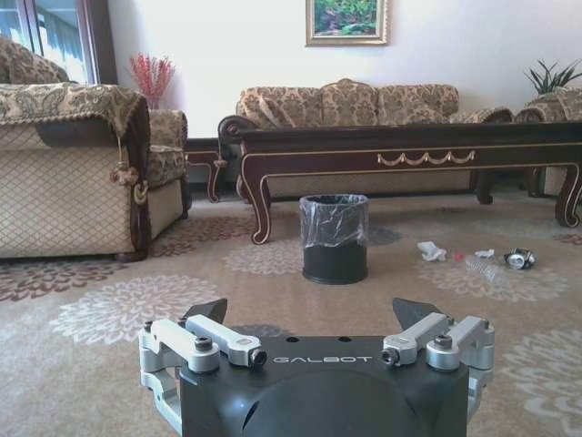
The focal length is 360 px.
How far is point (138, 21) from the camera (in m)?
3.276
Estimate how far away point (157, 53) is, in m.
3.343
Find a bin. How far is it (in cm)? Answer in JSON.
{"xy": [334, 218], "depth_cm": 110.8}
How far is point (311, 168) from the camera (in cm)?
160.1
